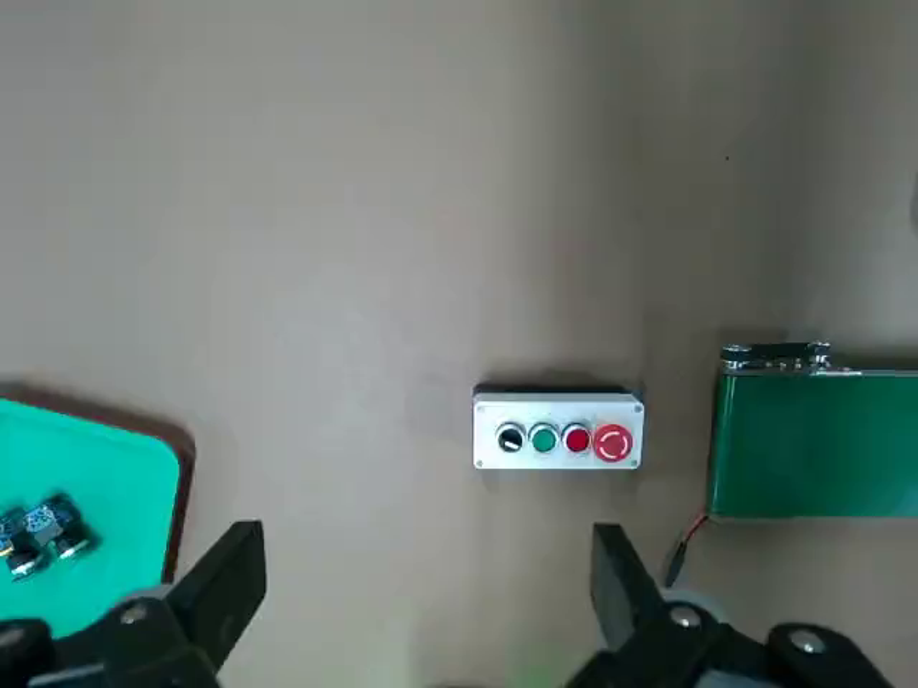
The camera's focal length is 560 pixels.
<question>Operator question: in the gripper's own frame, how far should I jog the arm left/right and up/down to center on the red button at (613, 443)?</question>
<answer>150 mm to the right / 88 mm down</answer>
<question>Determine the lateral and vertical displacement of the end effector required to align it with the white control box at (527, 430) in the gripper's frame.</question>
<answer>67 mm to the right / 78 mm down</answer>
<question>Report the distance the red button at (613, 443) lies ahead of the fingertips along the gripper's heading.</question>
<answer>382 mm</answer>
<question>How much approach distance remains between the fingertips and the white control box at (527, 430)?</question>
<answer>395 mm</answer>
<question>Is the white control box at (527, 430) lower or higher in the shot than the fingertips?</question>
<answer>higher</answer>
